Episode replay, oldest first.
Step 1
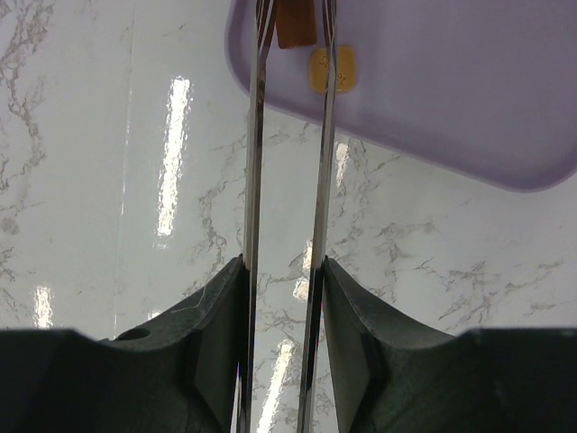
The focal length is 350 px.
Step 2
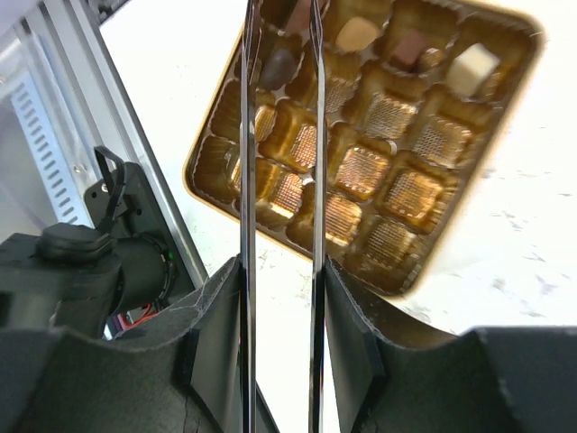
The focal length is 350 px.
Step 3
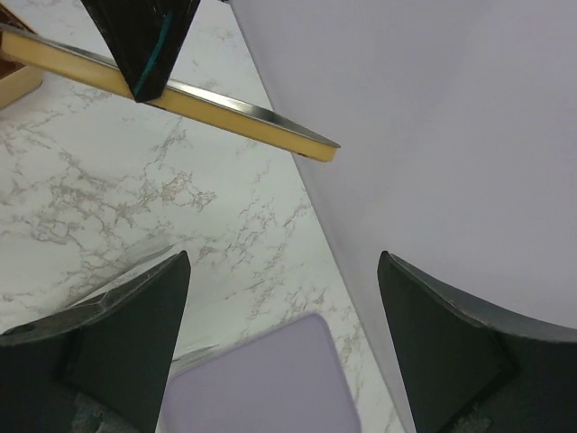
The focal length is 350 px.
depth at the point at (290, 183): 69.0 cm
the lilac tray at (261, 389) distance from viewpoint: 48.2 cm
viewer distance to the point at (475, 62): 50.4 cm
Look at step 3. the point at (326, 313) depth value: 62.8 cm
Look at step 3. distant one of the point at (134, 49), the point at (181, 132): the point at (181, 132)
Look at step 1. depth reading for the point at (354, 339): 7.8 cm
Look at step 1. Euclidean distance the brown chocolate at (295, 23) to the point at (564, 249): 22.9 cm
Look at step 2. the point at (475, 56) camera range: 21.2 cm
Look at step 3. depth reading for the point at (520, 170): 49.2 cm
